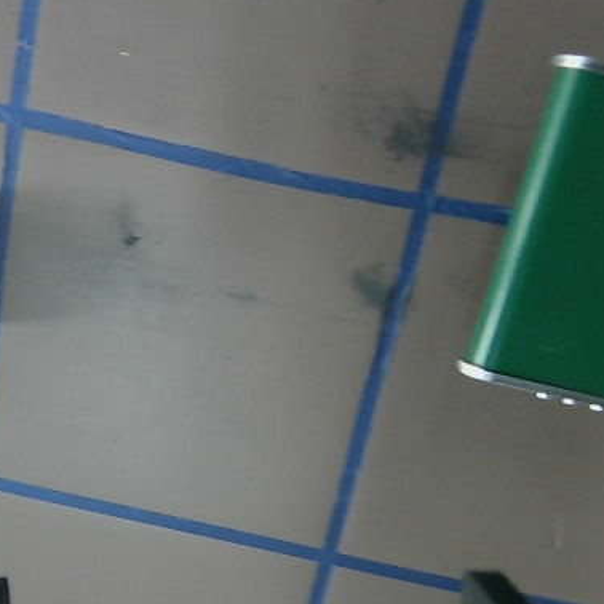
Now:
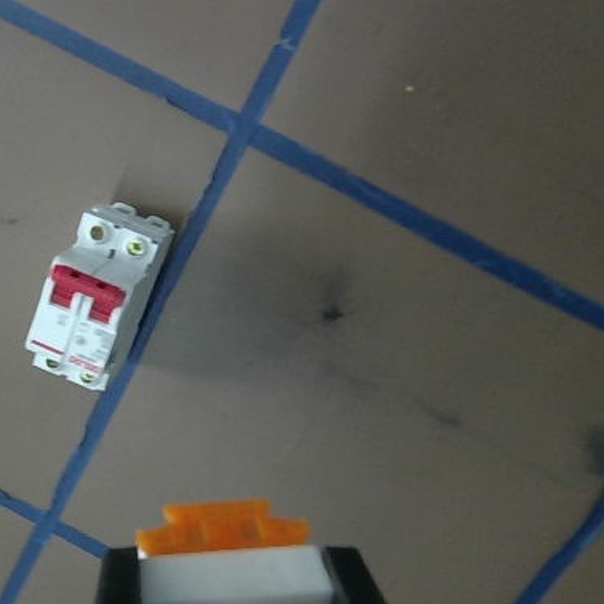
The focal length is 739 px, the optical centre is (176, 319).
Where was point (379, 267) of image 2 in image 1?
[151, 193]
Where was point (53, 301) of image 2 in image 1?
out of view
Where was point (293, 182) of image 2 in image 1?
[66, 146]
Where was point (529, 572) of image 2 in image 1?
[350, 403]
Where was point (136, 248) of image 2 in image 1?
out of view
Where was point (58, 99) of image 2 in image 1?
out of view
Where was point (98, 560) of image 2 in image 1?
[20, 497]
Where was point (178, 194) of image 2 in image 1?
out of view
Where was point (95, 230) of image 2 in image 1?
out of view
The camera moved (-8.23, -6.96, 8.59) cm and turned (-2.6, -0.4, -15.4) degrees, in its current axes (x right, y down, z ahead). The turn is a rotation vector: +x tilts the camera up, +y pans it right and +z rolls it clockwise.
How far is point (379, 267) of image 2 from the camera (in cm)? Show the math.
Match in image 1: (151, 193)
Lens distortion: small
Without the rotation = (151, 193) rotated by (2.6, 0.4, 15.4) degrees = (195, 157)
Disparity in x = 195 - 379 = -184 px
Pixels from centre = 195 - 176 = 19 px
Depth = (focal length × move right - pixels from centre × move ahead) / disparity = (739 × (-8.23) - 19 × 8.59) / (-184) = (-6081.97 - 163.21) / (-184) = -6245.18 / (-184) = 33.9 cm
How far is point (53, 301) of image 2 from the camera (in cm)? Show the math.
Match in image 1: out of view, so can't triangulate
Estimated depth ≈ 30.1 cm
